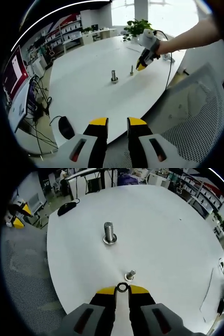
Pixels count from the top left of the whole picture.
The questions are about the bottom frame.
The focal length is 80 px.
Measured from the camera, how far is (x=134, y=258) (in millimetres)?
196

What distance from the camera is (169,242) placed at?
21.1 centimetres

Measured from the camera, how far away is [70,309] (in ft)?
0.469

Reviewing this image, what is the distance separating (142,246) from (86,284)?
17.9cm

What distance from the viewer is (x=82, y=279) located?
0.584 feet

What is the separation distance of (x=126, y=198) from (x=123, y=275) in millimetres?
376

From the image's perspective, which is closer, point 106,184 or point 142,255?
point 142,255

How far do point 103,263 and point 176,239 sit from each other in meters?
0.264

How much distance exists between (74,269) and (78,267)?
0.016 m

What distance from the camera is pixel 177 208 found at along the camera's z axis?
12.71 inches

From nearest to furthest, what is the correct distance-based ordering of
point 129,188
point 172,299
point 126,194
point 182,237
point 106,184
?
point 172,299 < point 182,237 < point 126,194 < point 129,188 < point 106,184

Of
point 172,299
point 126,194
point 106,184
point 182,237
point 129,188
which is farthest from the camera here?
point 106,184

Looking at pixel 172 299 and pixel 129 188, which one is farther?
pixel 129 188

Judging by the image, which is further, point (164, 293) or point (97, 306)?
point (164, 293)

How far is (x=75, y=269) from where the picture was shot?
0.627ft

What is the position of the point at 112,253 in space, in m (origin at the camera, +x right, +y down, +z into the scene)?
(0.001, 0.003, 0.205)

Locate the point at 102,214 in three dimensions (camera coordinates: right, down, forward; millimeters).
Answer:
(-37, -144, 279)

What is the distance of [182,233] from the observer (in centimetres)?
22.7

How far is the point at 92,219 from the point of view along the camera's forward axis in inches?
10.65

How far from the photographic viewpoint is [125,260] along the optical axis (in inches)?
7.64

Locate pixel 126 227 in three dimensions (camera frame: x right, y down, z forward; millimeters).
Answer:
(46, -79, 242)

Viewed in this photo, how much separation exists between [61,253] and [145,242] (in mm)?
262

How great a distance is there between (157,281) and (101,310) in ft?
0.546
